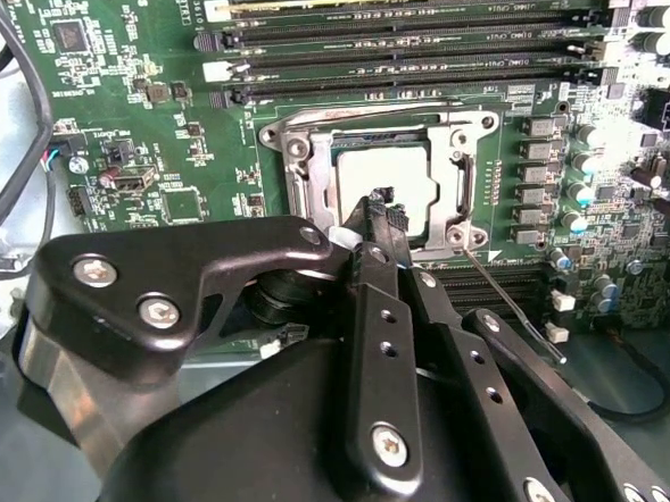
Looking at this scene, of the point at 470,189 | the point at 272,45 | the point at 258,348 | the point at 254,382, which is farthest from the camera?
the point at 258,348

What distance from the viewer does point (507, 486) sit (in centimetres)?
6.4

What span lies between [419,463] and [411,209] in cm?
15.0

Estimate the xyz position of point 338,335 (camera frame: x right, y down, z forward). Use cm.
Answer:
(0.1, 1.8, 9.8)

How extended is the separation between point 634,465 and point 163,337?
0.293 feet

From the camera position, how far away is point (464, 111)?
0.189 metres

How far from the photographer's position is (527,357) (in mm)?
108

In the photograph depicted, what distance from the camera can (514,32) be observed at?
173mm

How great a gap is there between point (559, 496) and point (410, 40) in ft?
0.531

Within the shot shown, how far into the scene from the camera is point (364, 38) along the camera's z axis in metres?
0.174

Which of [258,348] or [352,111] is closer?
[352,111]

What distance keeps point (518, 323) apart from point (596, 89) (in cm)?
12.1

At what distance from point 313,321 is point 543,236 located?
0.150m

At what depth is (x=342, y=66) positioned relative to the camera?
7.05 inches

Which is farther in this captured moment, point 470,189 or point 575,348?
point 575,348

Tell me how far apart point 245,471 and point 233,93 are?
149mm

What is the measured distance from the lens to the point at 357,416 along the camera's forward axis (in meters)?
0.066

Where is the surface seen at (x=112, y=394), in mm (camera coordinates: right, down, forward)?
(-33, 22, 68)

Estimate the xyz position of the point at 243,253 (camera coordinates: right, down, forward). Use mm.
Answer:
(-19, 1, 95)

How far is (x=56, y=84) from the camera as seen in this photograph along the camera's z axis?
186mm

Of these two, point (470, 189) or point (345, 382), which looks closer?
point (345, 382)

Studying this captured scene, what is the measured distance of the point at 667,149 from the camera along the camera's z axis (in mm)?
197

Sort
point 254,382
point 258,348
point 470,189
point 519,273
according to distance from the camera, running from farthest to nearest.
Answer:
point 258,348, point 519,273, point 470,189, point 254,382
